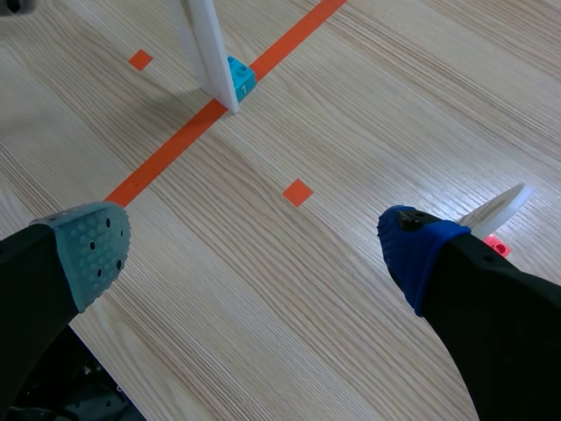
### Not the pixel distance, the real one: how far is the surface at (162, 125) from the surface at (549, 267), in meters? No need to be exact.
0.36

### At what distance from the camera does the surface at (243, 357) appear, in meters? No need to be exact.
0.26

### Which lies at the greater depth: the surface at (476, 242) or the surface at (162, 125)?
surface at (162, 125)

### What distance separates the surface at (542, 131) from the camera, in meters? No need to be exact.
0.30

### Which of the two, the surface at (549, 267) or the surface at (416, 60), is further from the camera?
surface at (416, 60)

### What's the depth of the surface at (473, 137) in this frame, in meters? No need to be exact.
0.31

